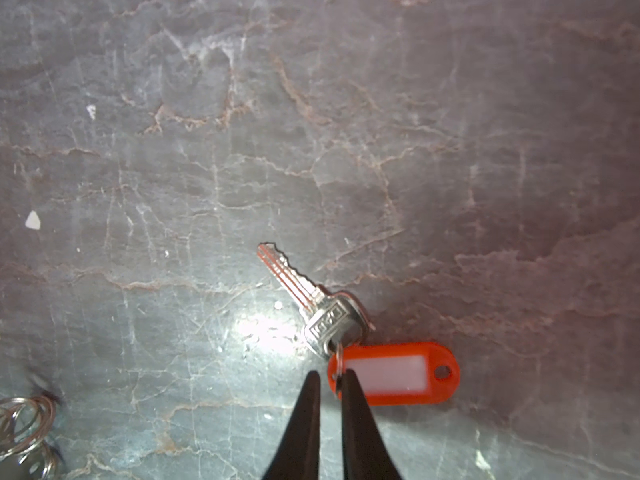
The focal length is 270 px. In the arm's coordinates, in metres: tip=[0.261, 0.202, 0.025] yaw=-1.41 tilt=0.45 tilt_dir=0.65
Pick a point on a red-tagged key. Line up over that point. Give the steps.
Red-tagged key: pixel (328, 322)
Going straight down, the gripper lands at: (331, 365)
Gap right in the image ≈ -0.002 m
Gap up in the image ≈ 0.015 m
Image right, in the arm's axes = (cos(yaw), sin(yaw)) = (cos(-1.41), sin(-1.41)) = (0.160, -0.987)
Image up, in the arm's axes = (-sin(yaw), cos(yaw)) = (0.987, 0.160)
Move = gap right · image right + gap up · image up = -0.002 · (0.160, -0.987) + 0.015 · (0.987, 0.160) = (0.014, 0.004) m
Target = tip + move = (0.261, 0.202) + (0.014, 0.004) = (0.275, 0.206) m
Distance to move = √(0.014² + 0.004²) = 0.015 m
Lined up before the move (within 0.02 m)? 0.015 < 0.02, so yes
